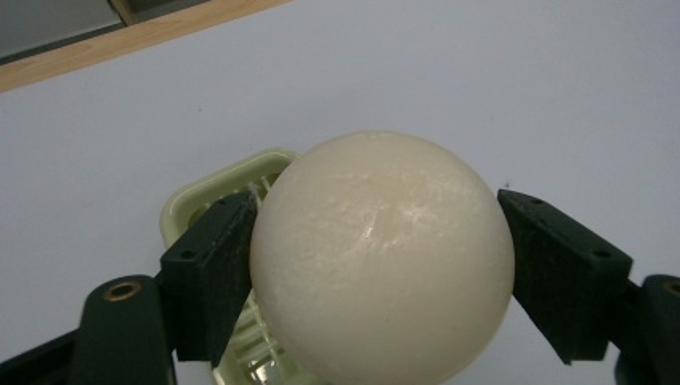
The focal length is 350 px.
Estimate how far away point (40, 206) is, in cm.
22.2
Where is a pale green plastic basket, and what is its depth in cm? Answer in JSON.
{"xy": [255, 363], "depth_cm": 16.2}
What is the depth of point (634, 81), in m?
0.260
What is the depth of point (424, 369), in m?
0.071
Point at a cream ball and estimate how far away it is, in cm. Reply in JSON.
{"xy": [384, 257], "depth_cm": 7.3}
